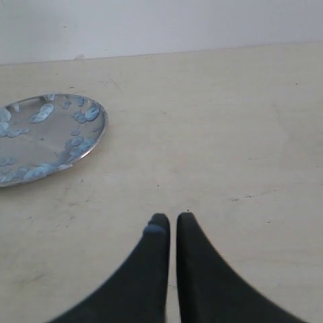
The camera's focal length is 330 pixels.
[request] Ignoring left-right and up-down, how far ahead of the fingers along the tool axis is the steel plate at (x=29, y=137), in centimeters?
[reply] 34.8 centimeters
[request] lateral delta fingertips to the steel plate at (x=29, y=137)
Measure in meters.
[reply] left 0.204 meters
